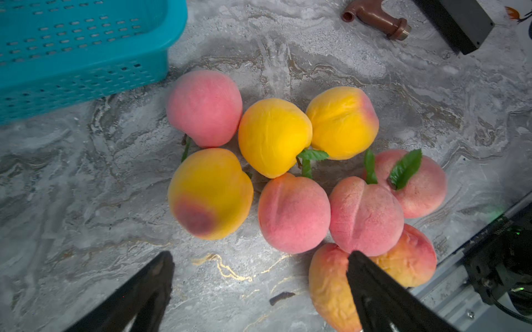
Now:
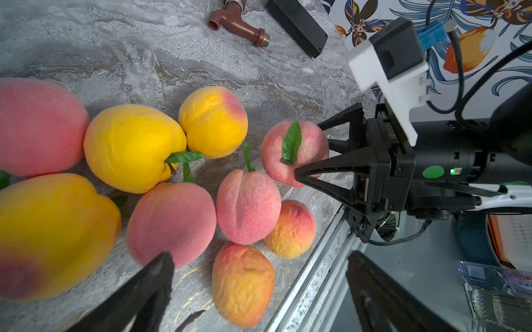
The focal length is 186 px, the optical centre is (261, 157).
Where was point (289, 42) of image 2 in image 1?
[431, 33]
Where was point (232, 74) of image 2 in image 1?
[357, 70]
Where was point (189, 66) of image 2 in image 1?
[316, 61]
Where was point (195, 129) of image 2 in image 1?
[324, 128]
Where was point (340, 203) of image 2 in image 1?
[460, 244]
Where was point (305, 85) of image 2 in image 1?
[442, 89]
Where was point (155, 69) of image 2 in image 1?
[287, 62]
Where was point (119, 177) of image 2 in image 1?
[263, 163]
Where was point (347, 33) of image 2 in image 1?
[521, 18]
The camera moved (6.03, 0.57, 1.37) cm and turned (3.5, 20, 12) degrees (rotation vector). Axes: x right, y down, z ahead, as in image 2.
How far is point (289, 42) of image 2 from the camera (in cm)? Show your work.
Match in image 1: (431, 33)
Lens distortion: small, but non-square pixels can throw off triangulation
Depth ≈ 38.7 cm
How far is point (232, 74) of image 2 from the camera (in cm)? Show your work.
Match in image 1: (357, 70)
Lens distortion: small, but non-square pixels can throw off triangulation
Depth ≈ 29.9 cm
